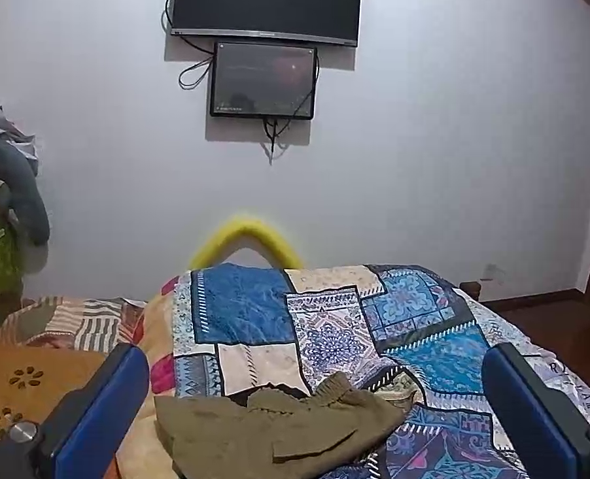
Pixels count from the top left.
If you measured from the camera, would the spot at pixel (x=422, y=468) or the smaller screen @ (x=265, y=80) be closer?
I'd say the spot at pixel (x=422, y=468).
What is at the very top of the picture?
A dark wall-mounted screen, likely a TV.
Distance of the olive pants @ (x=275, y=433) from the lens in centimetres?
Close to 51.6 centimeters.
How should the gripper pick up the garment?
Pinch a raised fold and lift gently.
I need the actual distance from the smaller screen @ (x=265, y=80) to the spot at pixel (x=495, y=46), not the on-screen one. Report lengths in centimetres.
I get 114.5 centimeters.
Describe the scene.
This is a room with a plain pale wall and a bed covered in a colorful patchwork-patterned cloth. An olive garment lies on the bed between the gripper's blue fingers. Two dark screens with dangling cables are mounted on the wall, and a yellow curved object is behind the bed.
